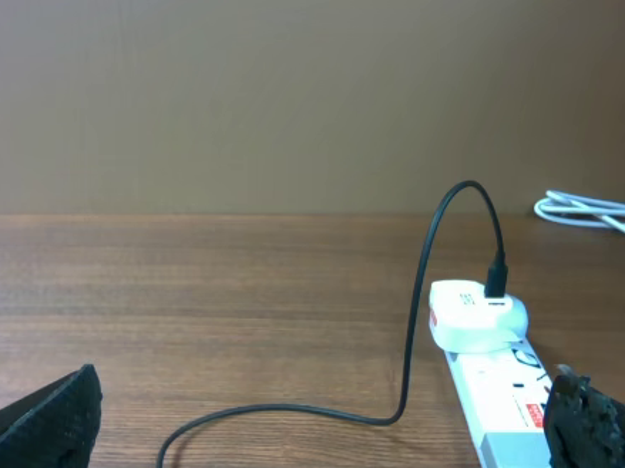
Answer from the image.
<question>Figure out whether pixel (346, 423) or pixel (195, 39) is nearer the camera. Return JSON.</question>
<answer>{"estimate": "pixel (346, 423)"}</answer>
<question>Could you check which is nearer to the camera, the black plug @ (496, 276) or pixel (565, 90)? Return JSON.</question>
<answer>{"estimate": "black plug @ (496, 276)"}</answer>
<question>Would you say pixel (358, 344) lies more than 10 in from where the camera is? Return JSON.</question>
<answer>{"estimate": true}</answer>
